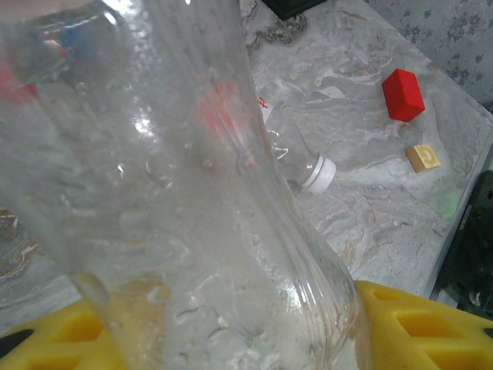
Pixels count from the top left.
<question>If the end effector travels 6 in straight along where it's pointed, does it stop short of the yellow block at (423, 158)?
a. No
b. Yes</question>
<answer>b.</answer>
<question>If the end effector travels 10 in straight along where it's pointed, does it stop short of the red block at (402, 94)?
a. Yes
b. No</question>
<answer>a.</answer>
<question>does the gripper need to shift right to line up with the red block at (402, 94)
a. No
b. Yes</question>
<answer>b.</answer>
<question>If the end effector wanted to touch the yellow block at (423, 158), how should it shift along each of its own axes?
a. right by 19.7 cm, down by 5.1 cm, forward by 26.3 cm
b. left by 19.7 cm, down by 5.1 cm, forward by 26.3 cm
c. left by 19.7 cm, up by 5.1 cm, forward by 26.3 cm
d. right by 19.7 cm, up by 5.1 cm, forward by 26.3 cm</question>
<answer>a.</answer>
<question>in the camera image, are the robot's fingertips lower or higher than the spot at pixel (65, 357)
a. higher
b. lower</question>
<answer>a.</answer>
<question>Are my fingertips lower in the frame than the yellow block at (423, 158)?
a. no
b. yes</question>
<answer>b.</answer>
